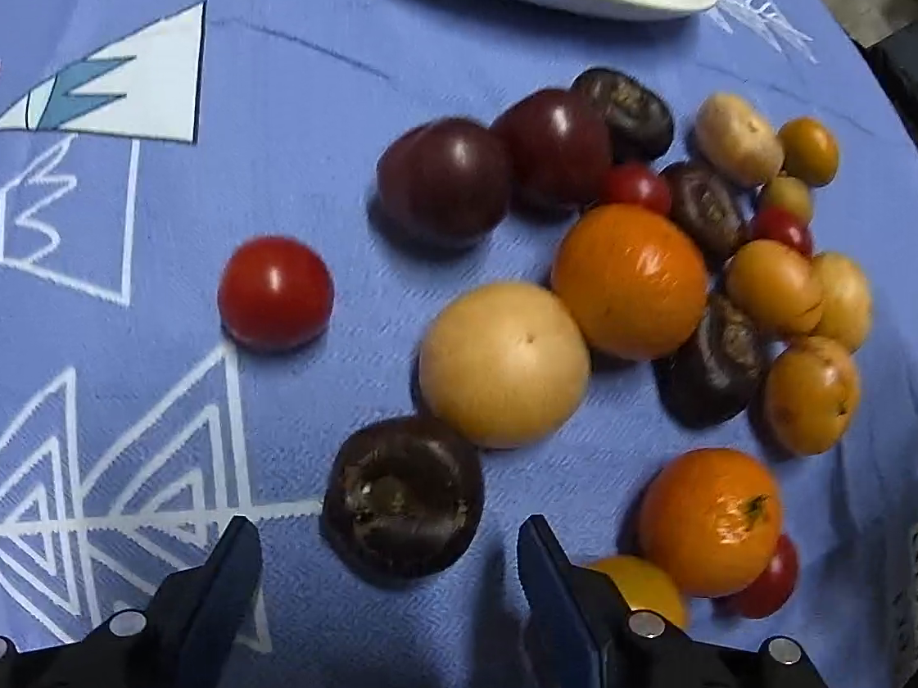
- the dark brown fruit at pixel (402, 499) grip opening: 3.8 centimetres.
- width across the red tomato at pixel (275, 291): 3.0 centimetres.
- the tan round fruit at pixel (502, 365) physical width: 4.4 centimetres.
- measured distance the tan round fruit at pixel (502, 365) to the red tomato at pixel (275, 291): 5.8 centimetres.
- Euclidean the blue tablecloth at pixel (5, 413)–the dark brown fruit at pixel (402, 499): 12.8 centimetres.
